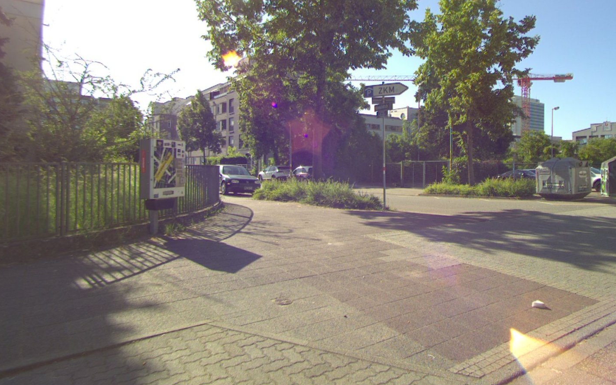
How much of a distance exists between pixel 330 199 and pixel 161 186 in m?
6.40

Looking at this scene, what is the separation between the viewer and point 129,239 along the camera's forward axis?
7.51 meters

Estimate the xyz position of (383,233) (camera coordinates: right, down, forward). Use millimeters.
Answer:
(1432, 740, 8135)

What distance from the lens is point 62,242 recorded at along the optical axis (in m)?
6.55

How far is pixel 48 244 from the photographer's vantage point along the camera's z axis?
20.9 ft

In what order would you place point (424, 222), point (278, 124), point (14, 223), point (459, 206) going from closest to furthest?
point (14, 223)
point (424, 222)
point (459, 206)
point (278, 124)

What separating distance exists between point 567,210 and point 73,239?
11947 mm

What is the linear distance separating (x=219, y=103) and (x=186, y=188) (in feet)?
228

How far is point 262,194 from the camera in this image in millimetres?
16792

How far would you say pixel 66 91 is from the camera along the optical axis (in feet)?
32.5

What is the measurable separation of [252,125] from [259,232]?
3057 centimetres

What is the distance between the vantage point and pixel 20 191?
7183mm

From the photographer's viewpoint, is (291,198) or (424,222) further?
(291,198)

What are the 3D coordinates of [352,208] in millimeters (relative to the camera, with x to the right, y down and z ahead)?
(1321, 439, 12436)

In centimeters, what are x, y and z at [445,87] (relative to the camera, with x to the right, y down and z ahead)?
(631, -463, 1908)

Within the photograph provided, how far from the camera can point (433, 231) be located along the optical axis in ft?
27.3

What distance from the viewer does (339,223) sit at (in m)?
9.31

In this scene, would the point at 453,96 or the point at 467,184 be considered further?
the point at 467,184

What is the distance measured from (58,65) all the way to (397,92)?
28.8 feet

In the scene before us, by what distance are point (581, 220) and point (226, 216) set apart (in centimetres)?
840

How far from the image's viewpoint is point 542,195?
698 inches

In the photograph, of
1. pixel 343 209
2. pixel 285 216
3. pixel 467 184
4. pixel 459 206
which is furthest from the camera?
pixel 467 184

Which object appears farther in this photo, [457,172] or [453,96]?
[457,172]
